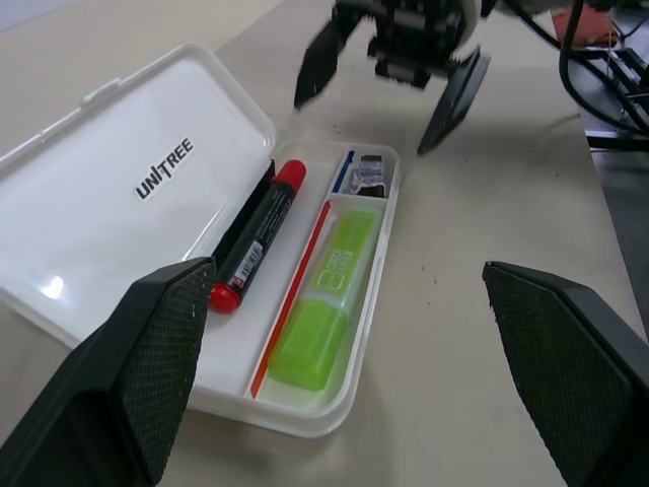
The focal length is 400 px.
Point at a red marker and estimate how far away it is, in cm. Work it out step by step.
Location: (260, 235)
Opposite edges: (243, 228), (271, 243)
Apparent size = √((271 - 243)² + (243 - 228)²) = 32 px
True size ≈ 1.7 cm
Depth = focal length · true size / apparent size = 400 · 1.7 / 32 = 21.2 cm
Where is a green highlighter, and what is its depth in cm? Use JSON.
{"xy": [327, 300], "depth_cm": 19.4}
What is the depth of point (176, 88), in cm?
23.7
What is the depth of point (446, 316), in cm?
19.3
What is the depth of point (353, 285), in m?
0.203
